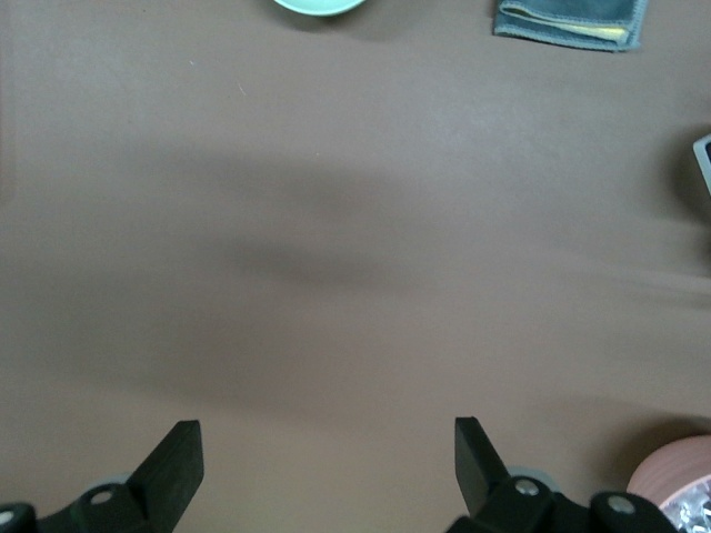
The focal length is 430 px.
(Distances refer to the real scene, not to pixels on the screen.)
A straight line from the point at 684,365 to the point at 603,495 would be 45 centimetres long.
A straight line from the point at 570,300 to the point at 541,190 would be 12 centimetres long.
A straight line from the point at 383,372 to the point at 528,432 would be 18 centimetres long.
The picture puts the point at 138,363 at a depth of 52 centimetres.
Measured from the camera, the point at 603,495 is 10 centimetres away.
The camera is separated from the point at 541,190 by 42 centimetres.
